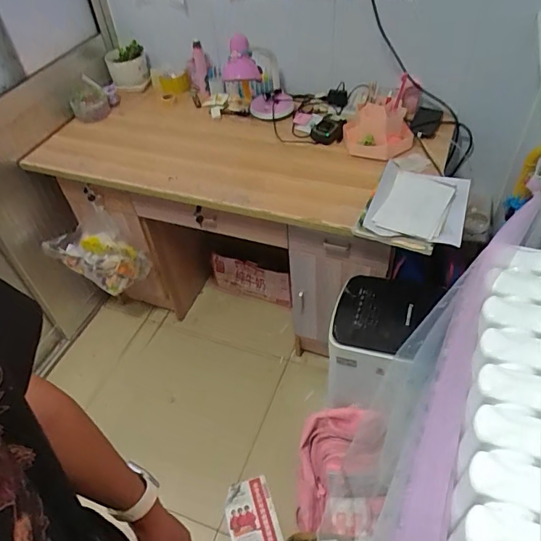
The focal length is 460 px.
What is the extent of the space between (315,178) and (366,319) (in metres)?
0.425

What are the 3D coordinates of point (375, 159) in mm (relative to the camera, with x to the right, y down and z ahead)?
(288, -306, 1267)

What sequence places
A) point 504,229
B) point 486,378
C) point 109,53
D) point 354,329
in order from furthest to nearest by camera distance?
point 109,53 > point 354,329 > point 504,229 > point 486,378

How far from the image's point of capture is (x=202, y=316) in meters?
1.843

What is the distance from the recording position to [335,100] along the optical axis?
144.9cm

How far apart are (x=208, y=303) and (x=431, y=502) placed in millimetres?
1336

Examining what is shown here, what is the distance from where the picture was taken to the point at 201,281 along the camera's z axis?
1.790 meters

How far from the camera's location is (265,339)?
1736 mm

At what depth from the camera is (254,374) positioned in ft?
5.556

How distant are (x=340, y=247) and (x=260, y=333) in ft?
2.189

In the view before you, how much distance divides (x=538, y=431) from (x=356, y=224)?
610 millimetres

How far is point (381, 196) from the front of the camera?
3.654 ft

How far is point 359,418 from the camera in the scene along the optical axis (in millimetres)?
1163

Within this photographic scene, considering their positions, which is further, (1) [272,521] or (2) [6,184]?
(2) [6,184]

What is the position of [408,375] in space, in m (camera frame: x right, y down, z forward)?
(0.298, 0.226, 0.995)

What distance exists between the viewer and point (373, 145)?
1.246 metres

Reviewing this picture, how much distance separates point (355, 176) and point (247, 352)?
0.807 meters

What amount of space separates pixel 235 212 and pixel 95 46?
90.4cm

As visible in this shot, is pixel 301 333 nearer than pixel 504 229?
No

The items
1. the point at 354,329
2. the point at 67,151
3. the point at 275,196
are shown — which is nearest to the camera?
the point at 354,329

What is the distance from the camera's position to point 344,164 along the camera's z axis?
4.258 ft

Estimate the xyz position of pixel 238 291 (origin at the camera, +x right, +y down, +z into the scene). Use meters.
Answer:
(-0.129, 0.088, 1.891)

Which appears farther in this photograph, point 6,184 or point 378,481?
point 6,184
